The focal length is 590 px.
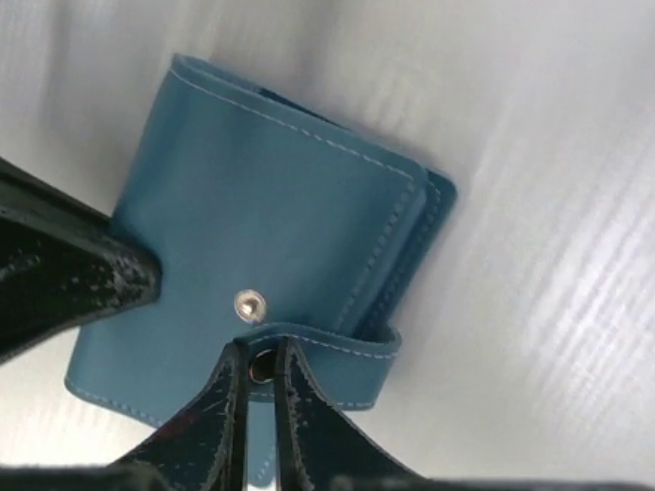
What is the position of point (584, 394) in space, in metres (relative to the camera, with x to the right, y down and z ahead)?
(0.067, 0.039, 0.155)

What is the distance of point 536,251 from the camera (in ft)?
0.497

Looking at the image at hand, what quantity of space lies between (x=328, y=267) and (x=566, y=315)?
6.2 cm

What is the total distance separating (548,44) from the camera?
143mm

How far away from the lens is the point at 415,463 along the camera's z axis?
0.170m

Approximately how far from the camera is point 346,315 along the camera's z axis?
15.1 cm

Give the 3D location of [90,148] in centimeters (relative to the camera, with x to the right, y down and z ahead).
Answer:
(-7.3, -3.0, 17.5)

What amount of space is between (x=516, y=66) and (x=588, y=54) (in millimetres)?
16

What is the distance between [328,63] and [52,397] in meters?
0.146

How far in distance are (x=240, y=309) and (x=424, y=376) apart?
0.055 meters

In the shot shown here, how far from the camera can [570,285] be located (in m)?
0.151

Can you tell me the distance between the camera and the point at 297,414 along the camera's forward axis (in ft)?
0.314

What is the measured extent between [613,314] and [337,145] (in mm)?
81

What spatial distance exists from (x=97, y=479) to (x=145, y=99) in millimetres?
152

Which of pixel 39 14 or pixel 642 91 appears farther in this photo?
pixel 39 14

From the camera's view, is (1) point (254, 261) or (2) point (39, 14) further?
(2) point (39, 14)

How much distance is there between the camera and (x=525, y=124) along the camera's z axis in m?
0.147

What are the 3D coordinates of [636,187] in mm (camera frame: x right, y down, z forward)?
(73, -14, 144)

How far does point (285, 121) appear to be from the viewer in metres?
0.142

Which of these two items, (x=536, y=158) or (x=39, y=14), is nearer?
(x=536, y=158)

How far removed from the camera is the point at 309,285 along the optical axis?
149 millimetres
